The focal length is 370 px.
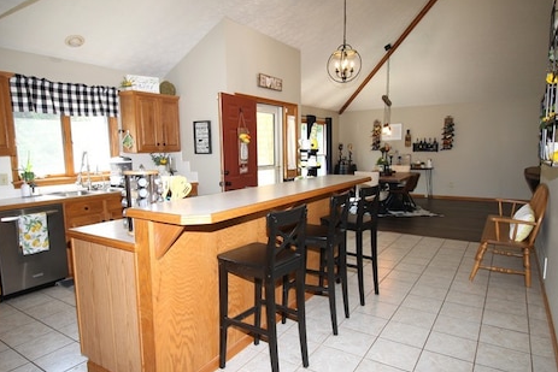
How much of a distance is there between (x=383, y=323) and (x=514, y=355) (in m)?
0.86

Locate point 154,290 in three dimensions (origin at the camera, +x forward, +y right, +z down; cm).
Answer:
(188, -65, 55)

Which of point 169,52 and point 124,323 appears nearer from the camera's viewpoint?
point 124,323

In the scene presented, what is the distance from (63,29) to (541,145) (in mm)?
4882

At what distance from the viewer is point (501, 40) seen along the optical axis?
7452mm

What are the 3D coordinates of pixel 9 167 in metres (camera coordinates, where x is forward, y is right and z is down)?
(3.82, -2.84, -0.19)

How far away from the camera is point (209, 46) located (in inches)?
190

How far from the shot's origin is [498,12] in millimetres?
6983

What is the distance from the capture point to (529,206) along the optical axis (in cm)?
390

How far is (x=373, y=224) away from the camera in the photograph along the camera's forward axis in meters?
3.28

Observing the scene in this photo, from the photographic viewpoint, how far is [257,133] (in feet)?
18.3

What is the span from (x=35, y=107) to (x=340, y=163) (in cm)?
771

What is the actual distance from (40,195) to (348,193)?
3.31m

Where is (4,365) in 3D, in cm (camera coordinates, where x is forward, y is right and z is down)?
(232, -181, 118)

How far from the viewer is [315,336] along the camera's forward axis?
8.87 feet

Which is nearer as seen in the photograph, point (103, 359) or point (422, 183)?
point (103, 359)

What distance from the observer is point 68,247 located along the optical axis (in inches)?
148

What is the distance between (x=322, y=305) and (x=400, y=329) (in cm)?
72

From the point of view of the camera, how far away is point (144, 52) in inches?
182

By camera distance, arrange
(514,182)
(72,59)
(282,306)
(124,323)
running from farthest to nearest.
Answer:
(514,182)
(72,59)
(282,306)
(124,323)

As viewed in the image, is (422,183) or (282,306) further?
(422,183)

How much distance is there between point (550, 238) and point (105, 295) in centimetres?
370

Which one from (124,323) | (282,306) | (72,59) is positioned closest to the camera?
(124,323)
